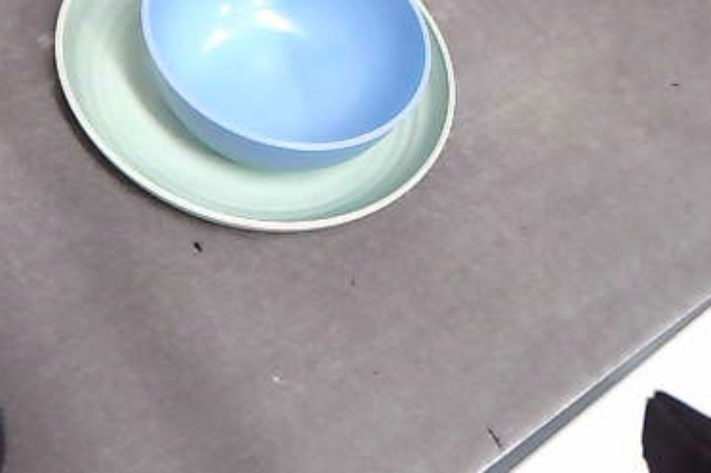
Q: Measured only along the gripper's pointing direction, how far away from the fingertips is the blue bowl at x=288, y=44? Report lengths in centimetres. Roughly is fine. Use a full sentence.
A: The forward distance from the fingertips along the approach axis to the blue bowl is 36 centimeters.
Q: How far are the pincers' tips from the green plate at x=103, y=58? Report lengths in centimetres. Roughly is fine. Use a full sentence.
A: The green plate is located 34 centimeters from the end effector's fingertips.
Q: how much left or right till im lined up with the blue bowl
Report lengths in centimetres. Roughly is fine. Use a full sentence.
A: For the fingers to line up with the blue bowl, the hand should shift 2 centimeters left.
